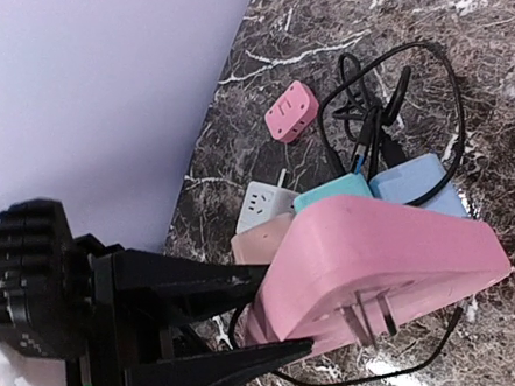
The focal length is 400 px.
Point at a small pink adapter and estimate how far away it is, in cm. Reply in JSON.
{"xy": [364, 266], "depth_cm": 11.8}
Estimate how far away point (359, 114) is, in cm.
38.1
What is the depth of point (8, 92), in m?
0.450
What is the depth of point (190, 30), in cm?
59.7
